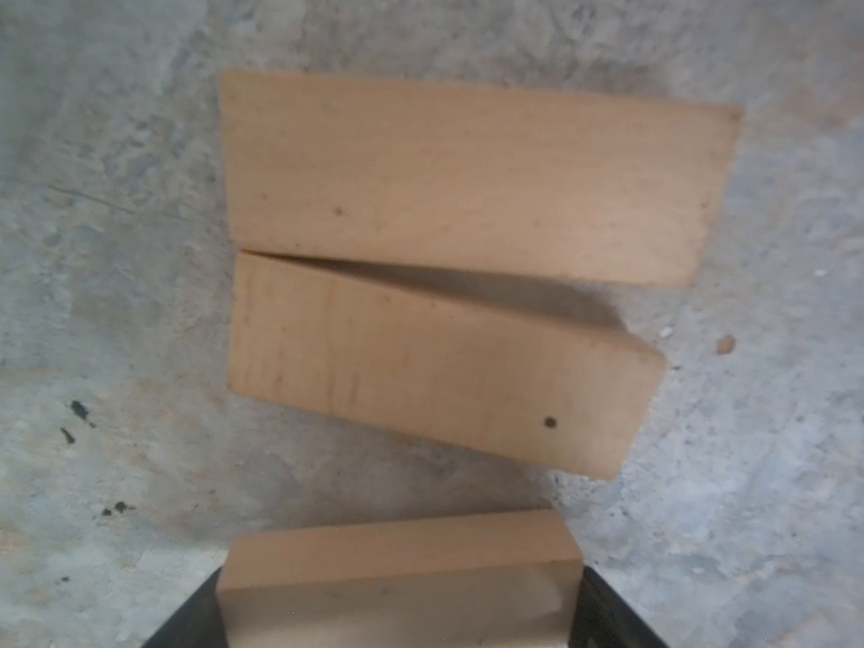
Which direction and how far sideways to align the fingertips with the plain tan wooden bar at (375,592)? Measure in mm.
=> left: 4 mm
